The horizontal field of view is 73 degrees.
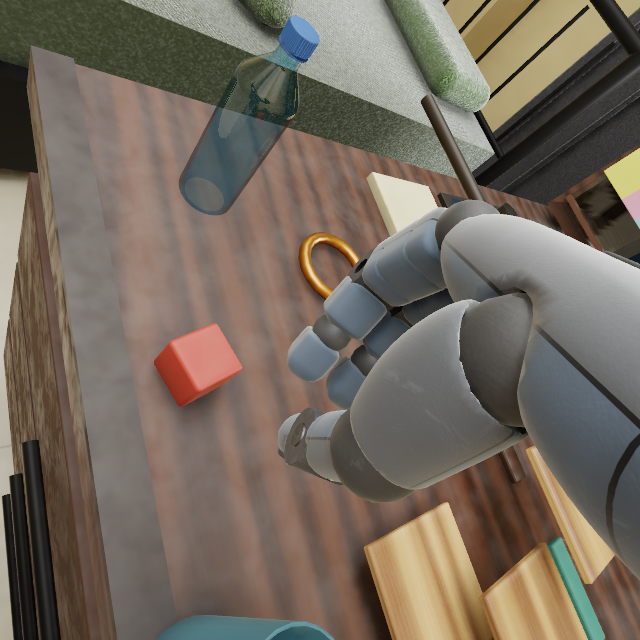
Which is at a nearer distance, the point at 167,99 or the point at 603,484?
the point at 603,484

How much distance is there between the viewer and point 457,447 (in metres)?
0.075

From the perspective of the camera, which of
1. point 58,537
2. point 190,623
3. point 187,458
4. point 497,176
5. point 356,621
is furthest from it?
point 497,176

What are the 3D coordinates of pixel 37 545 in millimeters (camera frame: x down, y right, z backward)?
(218, -273, -415)

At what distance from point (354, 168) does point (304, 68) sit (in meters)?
0.628

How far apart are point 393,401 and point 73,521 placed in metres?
0.435

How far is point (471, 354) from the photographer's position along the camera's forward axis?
70 mm

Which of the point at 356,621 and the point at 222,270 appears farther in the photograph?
the point at 222,270

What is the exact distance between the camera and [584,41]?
2.456m

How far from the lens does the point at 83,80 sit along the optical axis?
48.0cm

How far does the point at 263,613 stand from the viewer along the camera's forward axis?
13.91 inches

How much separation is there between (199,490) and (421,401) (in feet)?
1.117

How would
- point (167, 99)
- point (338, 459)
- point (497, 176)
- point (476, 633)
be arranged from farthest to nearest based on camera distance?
1. point (497, 176)
2. point (167, 99)
3. point (476, 633)
4. point (338, 459)

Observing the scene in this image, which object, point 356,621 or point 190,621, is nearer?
point 190,621

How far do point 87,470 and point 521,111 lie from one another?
2.961 metres

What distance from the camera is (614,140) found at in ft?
7.270

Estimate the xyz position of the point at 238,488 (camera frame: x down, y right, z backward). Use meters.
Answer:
(0.151, -0.073, -0.385)

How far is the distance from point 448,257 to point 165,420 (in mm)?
337

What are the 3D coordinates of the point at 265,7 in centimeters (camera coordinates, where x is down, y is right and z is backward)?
(-78.3, -13.6, -107.4)

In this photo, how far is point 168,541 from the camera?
336mm

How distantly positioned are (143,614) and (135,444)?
11.9 centimetres

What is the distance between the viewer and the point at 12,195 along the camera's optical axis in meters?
1.155

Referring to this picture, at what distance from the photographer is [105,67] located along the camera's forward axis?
3.212ft
